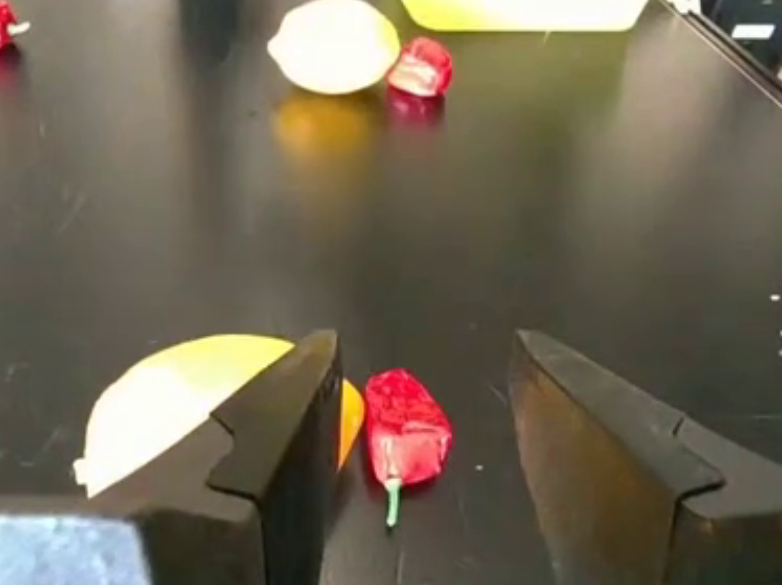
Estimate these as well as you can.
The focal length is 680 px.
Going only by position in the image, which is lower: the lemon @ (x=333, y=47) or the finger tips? the finger tips
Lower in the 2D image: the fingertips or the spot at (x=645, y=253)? the fingertips
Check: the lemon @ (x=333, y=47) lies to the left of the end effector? yes
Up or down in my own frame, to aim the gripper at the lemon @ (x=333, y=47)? up
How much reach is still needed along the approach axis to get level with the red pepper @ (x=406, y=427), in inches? 3.3
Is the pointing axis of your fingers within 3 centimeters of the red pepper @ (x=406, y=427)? no
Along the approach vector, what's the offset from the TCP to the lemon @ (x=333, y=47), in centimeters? 28.4
